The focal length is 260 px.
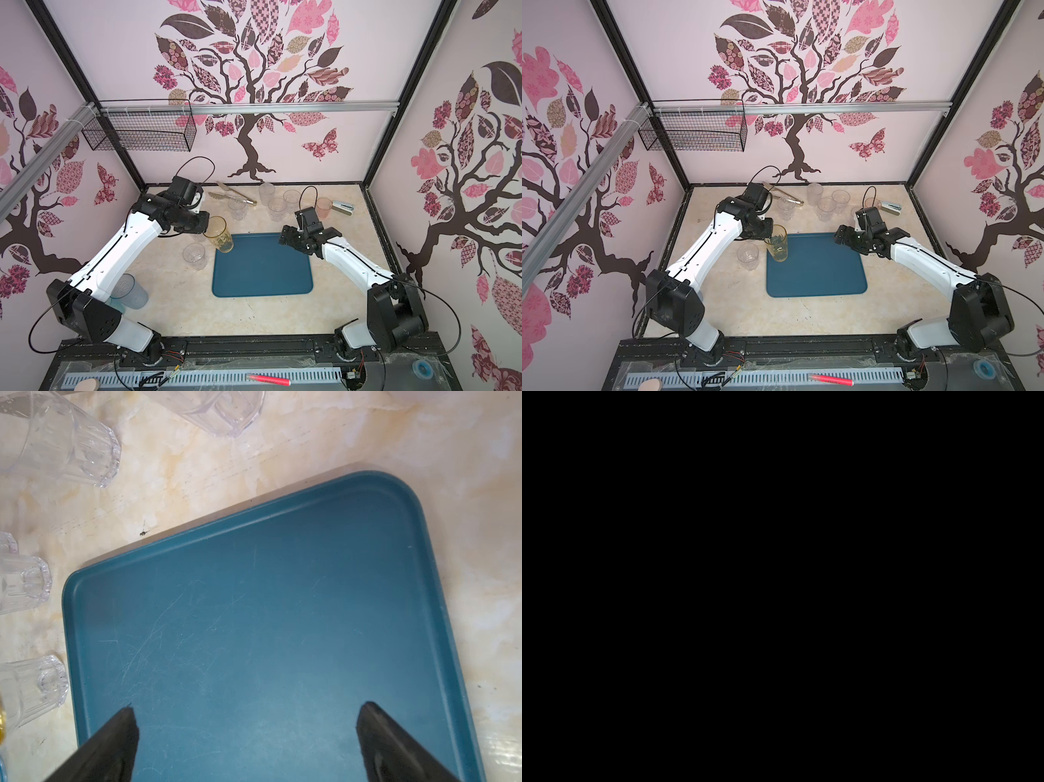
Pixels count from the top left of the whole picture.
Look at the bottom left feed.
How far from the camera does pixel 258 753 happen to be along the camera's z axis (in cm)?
22.2

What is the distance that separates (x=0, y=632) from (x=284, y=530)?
0.50 metres

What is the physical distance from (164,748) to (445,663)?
10.14 inches

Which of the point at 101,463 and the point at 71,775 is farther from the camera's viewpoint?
the point at 101,463

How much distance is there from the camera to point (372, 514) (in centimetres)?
18.2

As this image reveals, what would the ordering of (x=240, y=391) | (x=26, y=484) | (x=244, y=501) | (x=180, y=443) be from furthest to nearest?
(x=26, y=484)
(x=180, y=443)
(x=244, y=501)
(x=240, y=391)

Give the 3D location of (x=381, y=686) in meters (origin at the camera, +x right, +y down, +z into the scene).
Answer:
(0.082, 0.063, 0.185)

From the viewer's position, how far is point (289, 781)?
213 mm

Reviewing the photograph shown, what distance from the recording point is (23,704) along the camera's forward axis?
0.946ft

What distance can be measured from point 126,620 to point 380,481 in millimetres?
273

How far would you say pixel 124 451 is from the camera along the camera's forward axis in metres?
0.28

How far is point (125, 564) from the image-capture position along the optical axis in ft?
0.92

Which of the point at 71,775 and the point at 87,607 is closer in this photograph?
the point at 71,775

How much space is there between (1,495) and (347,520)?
540 mm

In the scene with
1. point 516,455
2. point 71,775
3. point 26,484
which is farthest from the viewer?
point 26,484

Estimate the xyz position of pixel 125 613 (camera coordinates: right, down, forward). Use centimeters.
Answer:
(-15.1, 2.7, 28.1)

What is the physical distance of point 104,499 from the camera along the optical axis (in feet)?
0.97

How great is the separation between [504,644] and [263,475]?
0.635 feet

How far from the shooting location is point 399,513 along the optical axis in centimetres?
17.5

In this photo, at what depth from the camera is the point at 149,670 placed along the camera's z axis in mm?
269

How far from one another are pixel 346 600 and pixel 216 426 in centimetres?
16.6

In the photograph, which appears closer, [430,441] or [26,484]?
[430,441]

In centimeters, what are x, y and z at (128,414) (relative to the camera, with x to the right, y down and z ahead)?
(-15.0, -18.2, 27.7)
